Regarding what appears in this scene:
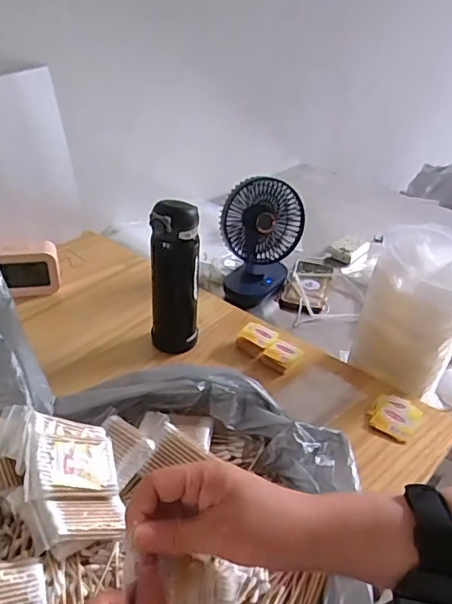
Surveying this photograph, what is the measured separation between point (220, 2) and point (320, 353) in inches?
38.76

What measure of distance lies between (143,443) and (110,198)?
950 millimetres

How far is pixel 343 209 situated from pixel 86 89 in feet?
2.24

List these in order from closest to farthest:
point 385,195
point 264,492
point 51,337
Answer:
1. point 264,492
2. point 51,337
3. point 385,195

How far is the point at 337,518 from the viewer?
333mm

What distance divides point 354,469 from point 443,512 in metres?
0.17

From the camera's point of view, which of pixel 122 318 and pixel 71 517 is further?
pixel 122 318

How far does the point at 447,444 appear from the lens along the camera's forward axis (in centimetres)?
64.1

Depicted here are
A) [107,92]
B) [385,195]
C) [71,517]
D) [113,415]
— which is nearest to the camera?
[71,517]

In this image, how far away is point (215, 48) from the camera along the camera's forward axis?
1525 millimetres

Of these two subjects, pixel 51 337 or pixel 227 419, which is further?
pixel 51 337

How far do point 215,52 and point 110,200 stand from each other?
553 millimetres

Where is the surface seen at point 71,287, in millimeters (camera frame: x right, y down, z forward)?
(-263, -22, 905)

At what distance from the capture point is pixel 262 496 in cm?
32.9

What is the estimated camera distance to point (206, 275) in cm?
102.3

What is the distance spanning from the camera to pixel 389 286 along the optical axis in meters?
0.67

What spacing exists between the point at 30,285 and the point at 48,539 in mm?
544

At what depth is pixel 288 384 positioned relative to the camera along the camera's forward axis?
71.6cm

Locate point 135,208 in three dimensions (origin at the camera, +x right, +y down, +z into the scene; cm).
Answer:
(-23.4, -23.6, 138.8)

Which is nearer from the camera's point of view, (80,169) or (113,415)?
(113,415)

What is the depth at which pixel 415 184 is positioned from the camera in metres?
2.20

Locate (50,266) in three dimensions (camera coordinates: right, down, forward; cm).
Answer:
(-27.8, -5.3, 84.3)

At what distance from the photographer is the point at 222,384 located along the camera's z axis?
54.6 centimetres
